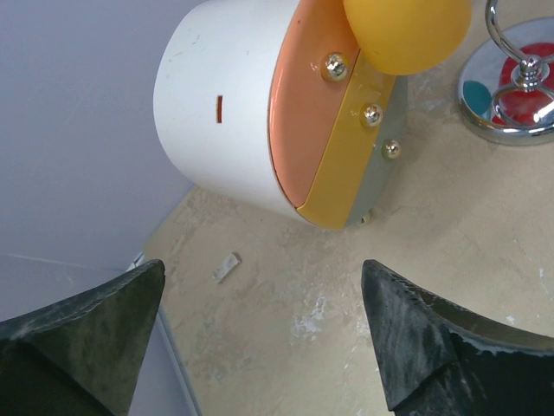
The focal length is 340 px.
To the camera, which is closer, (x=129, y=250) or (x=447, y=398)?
(x=447, y=398)

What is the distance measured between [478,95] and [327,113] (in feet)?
0.723

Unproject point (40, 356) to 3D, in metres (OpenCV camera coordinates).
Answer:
(-0.051, 0.031, 0.070)

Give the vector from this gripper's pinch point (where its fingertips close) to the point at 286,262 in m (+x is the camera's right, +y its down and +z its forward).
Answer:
(0.015, 0.049, 0.341)

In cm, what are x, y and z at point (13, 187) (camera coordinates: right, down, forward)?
(-38.8, -3.4, 48.2)

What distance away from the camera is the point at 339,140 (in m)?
0.301

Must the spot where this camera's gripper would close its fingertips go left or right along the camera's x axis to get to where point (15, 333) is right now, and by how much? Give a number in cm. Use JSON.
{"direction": "left", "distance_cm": 4.8}

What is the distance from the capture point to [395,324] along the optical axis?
0.354ft

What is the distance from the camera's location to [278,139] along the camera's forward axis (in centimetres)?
24.8

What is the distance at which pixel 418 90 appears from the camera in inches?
17.61

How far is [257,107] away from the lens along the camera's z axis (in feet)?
0.813

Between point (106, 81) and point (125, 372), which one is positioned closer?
point (125, 372)

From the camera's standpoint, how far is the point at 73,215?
0.562 m

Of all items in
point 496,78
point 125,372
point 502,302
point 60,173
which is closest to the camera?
point 125,372

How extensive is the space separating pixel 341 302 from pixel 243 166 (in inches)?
9.29

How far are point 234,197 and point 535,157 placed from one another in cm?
32.3

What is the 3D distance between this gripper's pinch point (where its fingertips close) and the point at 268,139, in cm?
12.7

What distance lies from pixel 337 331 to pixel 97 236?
0.464 m

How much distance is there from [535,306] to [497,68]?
0.259 m

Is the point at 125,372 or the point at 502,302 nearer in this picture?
the point at 125,372

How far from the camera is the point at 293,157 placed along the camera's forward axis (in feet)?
0.861

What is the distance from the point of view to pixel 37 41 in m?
0.394

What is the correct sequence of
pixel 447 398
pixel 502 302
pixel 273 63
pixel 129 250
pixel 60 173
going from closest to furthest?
1. pixel 447 398
2. pixel 273 63
3. pixel 502 302
4. pixel 60 173
5. pixel 129 250

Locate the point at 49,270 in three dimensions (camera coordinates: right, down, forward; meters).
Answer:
(-0.402, 0.104, 0.577)

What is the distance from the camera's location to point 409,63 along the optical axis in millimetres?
256

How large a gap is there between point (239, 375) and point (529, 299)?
0.372 meters

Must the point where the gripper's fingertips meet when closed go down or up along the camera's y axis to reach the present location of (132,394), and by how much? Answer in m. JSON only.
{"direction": "down", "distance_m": 0.039}
